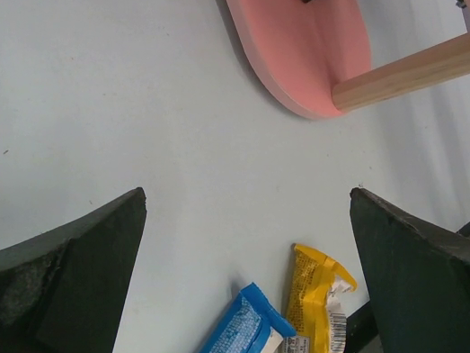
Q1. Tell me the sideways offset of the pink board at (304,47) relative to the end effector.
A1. Right 0.054 metres.

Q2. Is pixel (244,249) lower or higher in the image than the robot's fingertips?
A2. Lower.

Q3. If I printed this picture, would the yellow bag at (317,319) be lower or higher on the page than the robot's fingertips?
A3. Lower.

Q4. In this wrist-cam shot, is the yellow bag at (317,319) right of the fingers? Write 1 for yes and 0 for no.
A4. 1

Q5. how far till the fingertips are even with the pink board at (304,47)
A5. ~0.208 metres.

